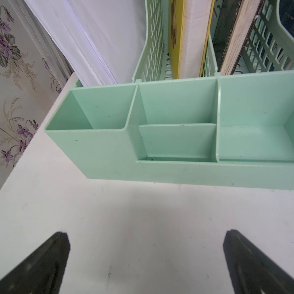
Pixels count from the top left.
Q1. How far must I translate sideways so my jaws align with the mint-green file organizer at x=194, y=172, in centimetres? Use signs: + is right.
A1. 4.8

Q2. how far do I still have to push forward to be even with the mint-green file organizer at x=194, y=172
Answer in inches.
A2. 3.0

